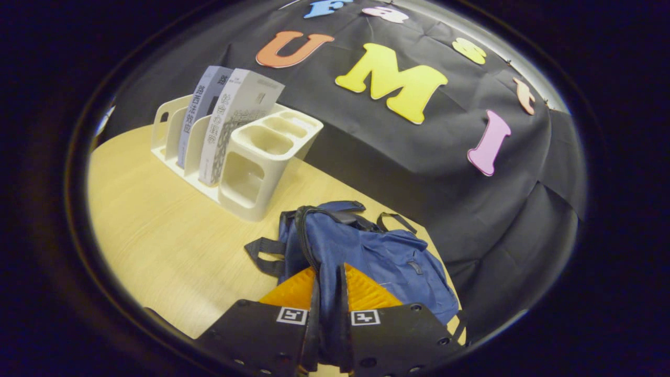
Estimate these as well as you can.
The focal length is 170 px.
* **lens-to-spot at pixel x=337, y=266 distance (cm):** 14.0
* **distant one of the spot at pixel x=318, y=295, the spot at pixel x=439, y=308:** spot at pixel x=439, y=308
* **estimated depth of the spot at pixel x=396, y=123 (cm):** 51.6
* **relative depth the spot at pixel x=391, y=191 wrt the spot at pixel x=202, y=153 (cm):** 38.2
* **the spot at pixel x=279, y=178 depth (cm):** 26.0
* **3D dist the spot at pixel x=439, y=308 to the spot at pixel x=337, y=266 (cm):** 28.5
* **distance from the spot at pixel x=391, y=191 to the spot at pixel x=396, y=123 (cm):** 29.2
